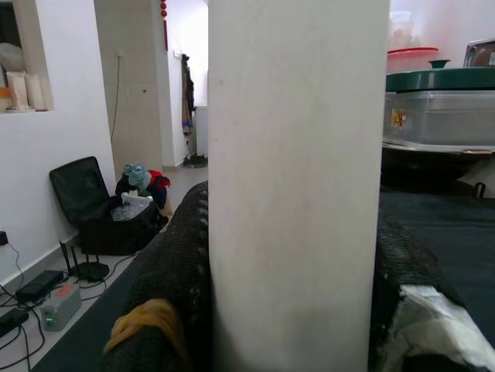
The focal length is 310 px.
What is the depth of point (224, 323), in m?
0.06
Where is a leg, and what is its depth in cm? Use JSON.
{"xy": [298, 155], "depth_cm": 5.4}
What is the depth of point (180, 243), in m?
0.06
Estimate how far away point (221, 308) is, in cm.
6.0
